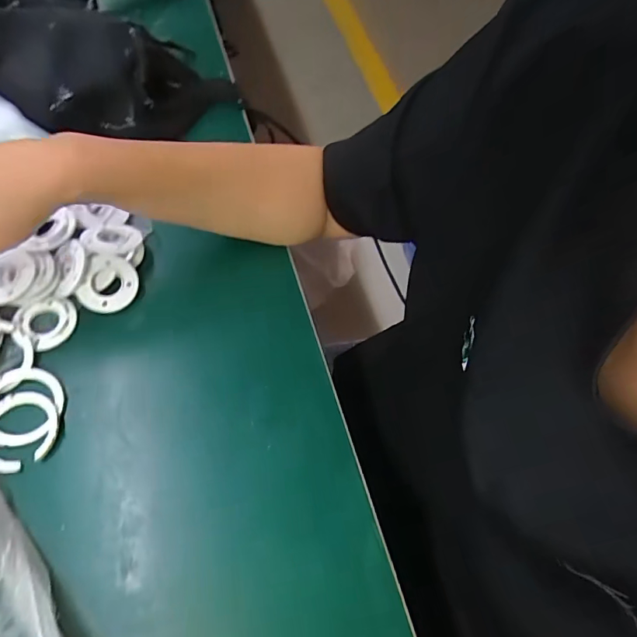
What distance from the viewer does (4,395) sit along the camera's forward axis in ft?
1.039

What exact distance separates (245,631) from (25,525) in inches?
5.95

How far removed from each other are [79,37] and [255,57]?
1.282 ft

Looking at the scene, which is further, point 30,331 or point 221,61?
point 221,61

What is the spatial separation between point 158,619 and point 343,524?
0.128 metres

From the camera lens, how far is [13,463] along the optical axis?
300mm

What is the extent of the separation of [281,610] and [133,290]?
0.249m

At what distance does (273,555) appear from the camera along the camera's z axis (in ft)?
1.003

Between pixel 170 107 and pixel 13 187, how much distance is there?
24.0 cm

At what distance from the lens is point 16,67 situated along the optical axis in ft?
1.518

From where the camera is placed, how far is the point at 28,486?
29.4 centimetres

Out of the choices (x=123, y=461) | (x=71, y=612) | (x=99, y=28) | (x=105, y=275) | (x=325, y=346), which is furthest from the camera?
(x=325, y=346)

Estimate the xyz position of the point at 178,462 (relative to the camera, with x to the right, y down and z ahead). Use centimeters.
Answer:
(-9.8, 10.1, 32.0)

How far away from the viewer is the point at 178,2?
23.23 inches

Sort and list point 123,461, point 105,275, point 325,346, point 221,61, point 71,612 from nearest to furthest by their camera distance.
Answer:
point 71,612, point 123,461, point 105,275, point 221,61, point 325,346

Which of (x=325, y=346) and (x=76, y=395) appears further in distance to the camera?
(x=325, y=346)

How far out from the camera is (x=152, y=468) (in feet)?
1.024

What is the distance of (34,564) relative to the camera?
265mm

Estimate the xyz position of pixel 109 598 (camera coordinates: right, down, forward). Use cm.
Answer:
(-12.3, 16.5, 27.1)

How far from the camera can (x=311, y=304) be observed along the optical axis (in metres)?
1.164

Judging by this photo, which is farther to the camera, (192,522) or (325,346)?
(325,346)

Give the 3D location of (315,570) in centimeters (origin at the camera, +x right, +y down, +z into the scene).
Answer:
(-0.2, 16.8, 30.6)

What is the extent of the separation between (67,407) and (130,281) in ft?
0.338
